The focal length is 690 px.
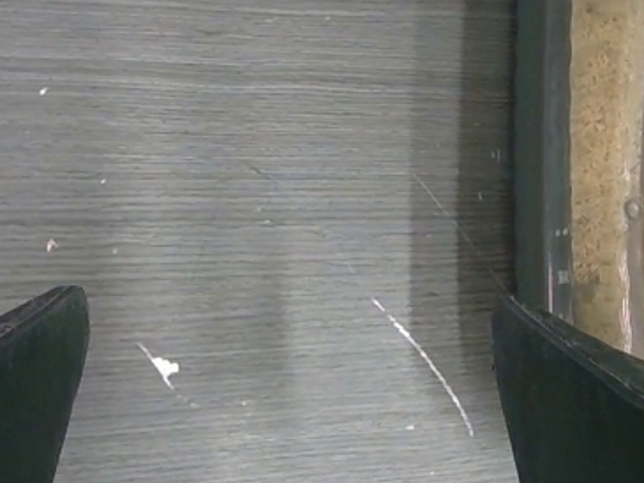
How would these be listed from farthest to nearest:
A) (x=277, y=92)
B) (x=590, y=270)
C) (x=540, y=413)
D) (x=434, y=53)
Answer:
(x=434, y=53) > (x=277, y=92) > (x=590, y=270) > (x=540, y=413)

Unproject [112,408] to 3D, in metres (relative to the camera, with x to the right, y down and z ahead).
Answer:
(-0.086, 0.068, 0.281)

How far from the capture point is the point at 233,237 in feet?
0.987

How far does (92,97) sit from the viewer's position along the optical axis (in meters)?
0.290

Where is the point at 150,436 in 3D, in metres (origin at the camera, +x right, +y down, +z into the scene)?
(-0.071, 0.081, 0.284)

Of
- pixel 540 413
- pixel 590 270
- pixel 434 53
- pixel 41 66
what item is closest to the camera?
pixel 540 413

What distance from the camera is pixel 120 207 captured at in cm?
28.9

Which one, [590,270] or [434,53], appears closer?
[590,270]

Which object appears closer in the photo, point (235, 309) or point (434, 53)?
point (235, 309)

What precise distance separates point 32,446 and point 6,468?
0.010 meters

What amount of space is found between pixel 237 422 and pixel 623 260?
167mm

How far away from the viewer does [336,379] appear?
30.7 centimetres

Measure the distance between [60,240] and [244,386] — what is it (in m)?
0.099

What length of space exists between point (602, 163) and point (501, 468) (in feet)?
0.491

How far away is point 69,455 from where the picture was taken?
0.275 m

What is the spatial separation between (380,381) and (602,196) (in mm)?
123

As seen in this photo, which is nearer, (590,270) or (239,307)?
(590,270)

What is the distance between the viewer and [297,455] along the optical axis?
30.0cm

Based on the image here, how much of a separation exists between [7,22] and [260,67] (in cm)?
10.9

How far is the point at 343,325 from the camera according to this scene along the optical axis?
0.310 meters

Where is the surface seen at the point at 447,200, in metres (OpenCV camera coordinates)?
(0.059, -0.020, 0.329)

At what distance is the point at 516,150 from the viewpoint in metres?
0.327

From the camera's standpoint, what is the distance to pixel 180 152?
0.298 metres
